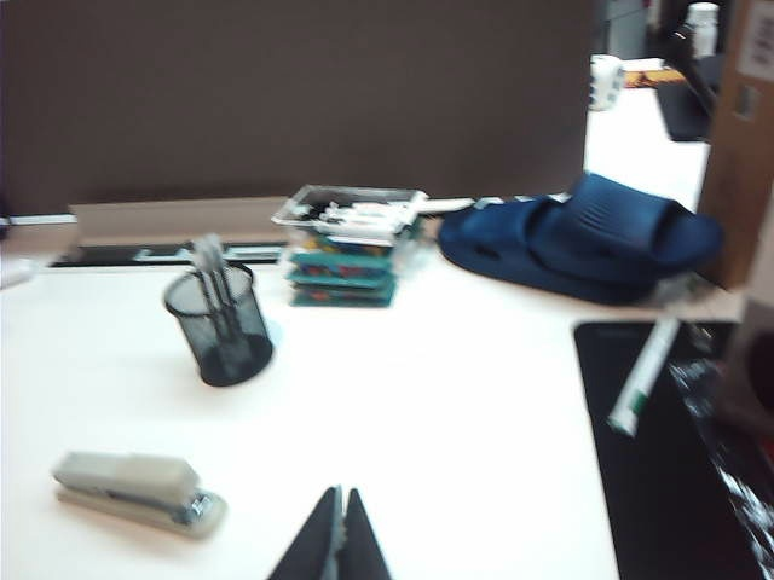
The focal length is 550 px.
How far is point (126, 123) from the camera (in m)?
0.809
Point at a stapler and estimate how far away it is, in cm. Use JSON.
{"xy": [151, 489], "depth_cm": 42.2}
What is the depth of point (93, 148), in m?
0.841
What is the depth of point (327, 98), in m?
0.744
